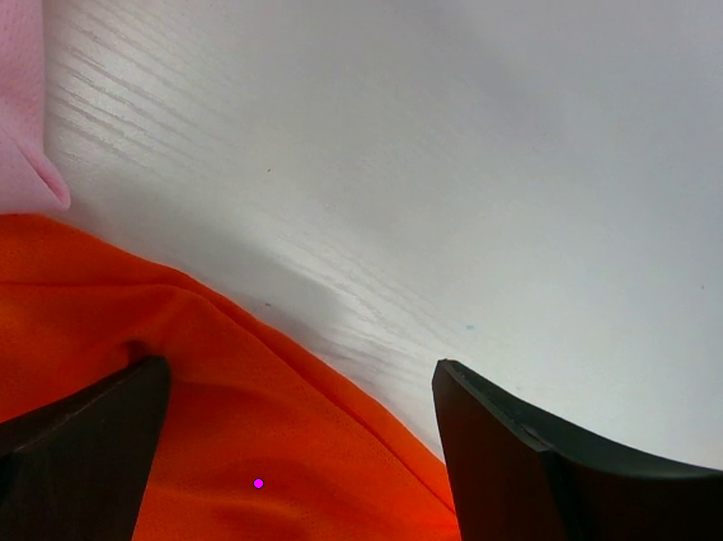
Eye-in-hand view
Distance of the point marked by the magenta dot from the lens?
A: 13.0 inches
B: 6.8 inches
B
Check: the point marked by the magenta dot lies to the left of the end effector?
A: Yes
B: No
A
